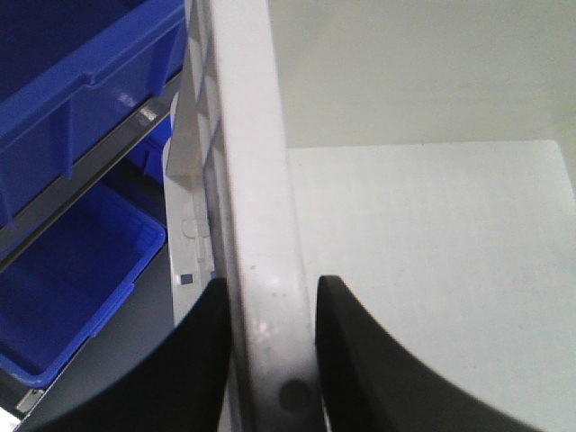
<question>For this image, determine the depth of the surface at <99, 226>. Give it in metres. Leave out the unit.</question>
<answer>1.171</answer>
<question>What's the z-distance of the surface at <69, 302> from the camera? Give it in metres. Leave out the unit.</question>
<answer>1.061</answer>
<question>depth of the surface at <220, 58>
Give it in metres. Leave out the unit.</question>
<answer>0.108</answer>
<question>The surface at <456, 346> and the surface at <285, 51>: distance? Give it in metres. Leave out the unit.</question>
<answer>0.257</answer>
